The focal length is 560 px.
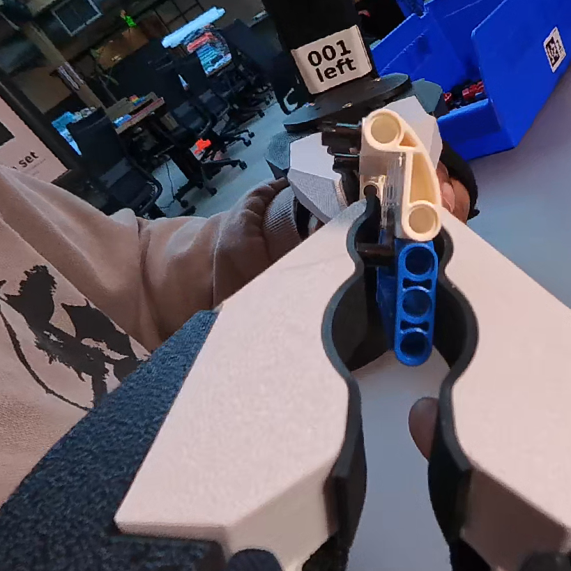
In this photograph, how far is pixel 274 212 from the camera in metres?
0.40

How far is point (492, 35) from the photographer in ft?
1.33

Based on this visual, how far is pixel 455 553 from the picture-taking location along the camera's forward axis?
0.654 feet

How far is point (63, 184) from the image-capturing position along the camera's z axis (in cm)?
82.6

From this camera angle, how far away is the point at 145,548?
0.07 m

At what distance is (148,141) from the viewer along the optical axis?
16.292ft
